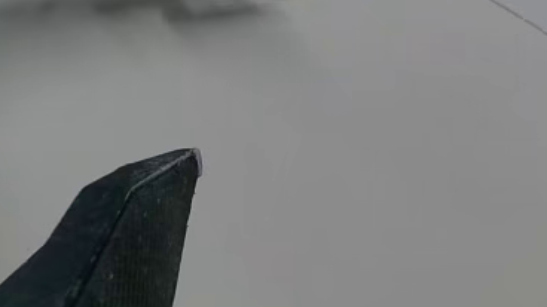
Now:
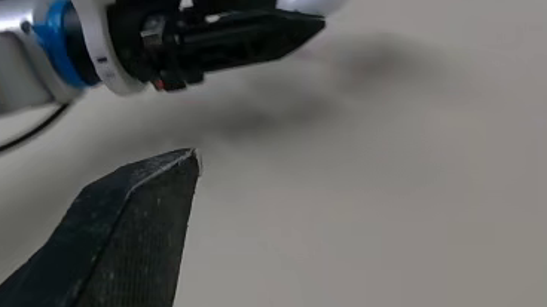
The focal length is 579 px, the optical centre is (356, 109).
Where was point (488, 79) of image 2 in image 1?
[447, 95]
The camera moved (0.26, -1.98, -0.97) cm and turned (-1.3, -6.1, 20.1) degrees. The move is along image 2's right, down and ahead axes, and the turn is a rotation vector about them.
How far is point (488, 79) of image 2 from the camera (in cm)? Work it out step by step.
In image 1: (447, 95)
Lens distortion: small
Without the rotation = (447, 95) rotated by (1.3, 6.1, -20.1) degrees = (497, 40)
Parallax in y = 40 - 79 = -39 px
Pixels from centre = 40 - 109 = -69 px
Depth = (focal length * move down - pixels from centre * move ahead) / parallax = (579 * (-1.98) - (-69) * (-0.97)) / (-39) = (-1146.42 - 66.93) / (-39) = -1213.35 / (-39) = 31.1 cm
